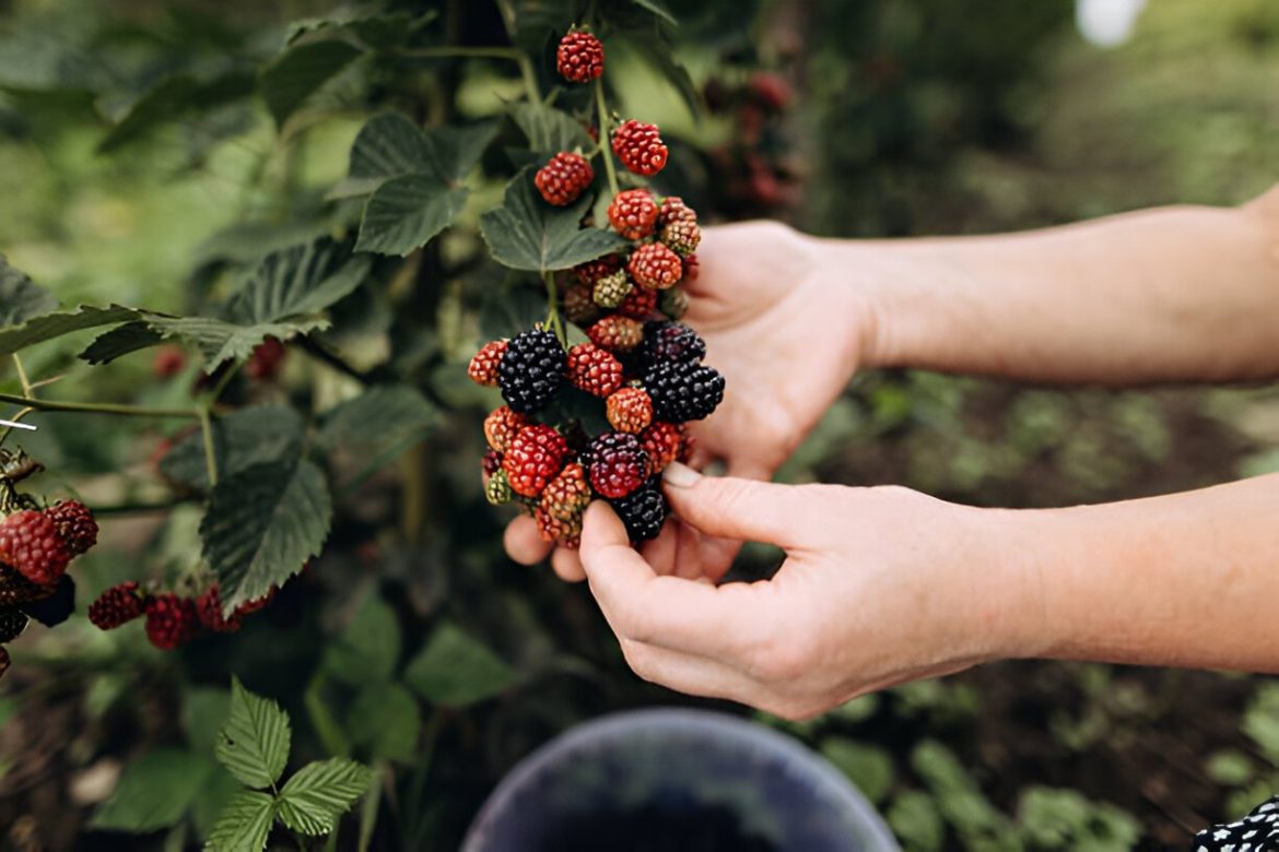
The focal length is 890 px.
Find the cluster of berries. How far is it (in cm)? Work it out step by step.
Position in the image: (610, 359)
Edges: (576, 543), (599, 42)
Size in the image = √((599 - 576)² + (543 - 42)²) = 502 px
Actual size ≈ 15.5 cm
Distance = focal length · actual size / size in the image = 890 · 15.5 / 502 = 27.5 cm
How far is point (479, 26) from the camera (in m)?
0.361
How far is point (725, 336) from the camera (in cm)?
40.0
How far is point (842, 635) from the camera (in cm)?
26.1
